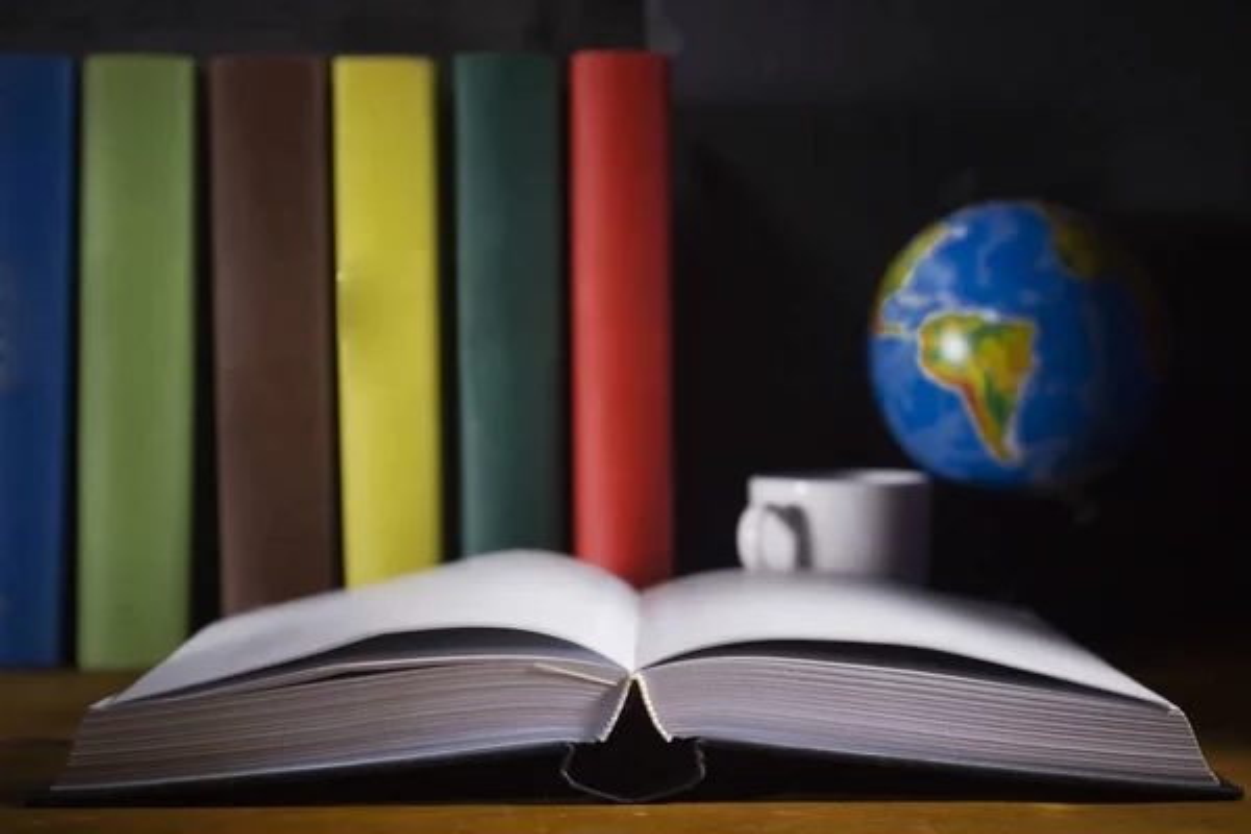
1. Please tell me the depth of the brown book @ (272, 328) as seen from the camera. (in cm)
80.1
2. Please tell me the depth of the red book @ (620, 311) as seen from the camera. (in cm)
80.6
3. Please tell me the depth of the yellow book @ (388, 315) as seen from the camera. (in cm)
80.2
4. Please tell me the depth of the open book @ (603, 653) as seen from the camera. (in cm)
63.3
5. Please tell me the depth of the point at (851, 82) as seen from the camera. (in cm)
90.7
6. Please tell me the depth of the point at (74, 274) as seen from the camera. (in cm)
80.3
